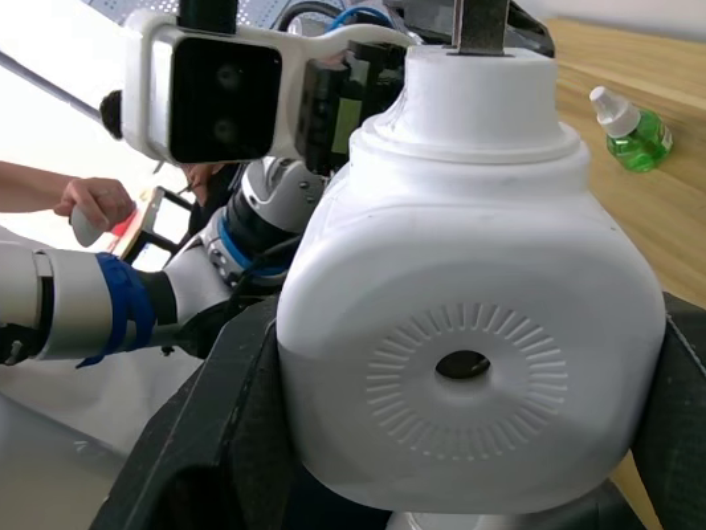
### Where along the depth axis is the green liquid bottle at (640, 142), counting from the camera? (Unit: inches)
15.5 inches

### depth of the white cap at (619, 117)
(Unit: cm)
38.3 centimetres

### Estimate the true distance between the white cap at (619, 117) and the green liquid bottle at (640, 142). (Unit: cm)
2.8 centimetres

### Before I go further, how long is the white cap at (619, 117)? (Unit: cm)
4.2 centimetres

